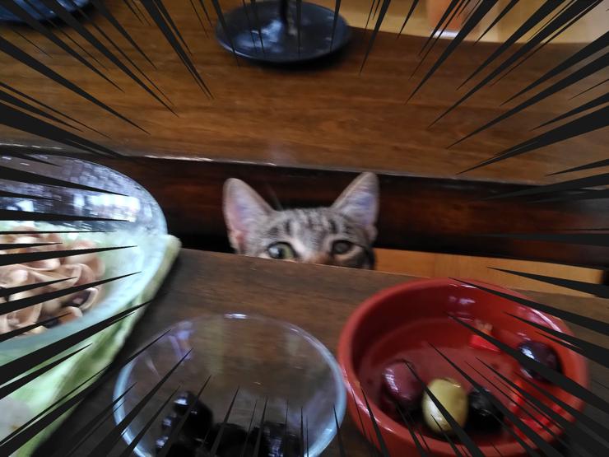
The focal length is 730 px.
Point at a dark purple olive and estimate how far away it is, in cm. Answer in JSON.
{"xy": [402, 385], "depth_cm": 31.3}
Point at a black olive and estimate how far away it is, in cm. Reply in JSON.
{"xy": [539, 356], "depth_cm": 30.8}
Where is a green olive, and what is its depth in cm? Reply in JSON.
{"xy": [448, 401], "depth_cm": 29.6}
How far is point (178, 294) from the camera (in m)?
0.406
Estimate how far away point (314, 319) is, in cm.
38.8
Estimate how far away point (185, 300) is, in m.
0.402
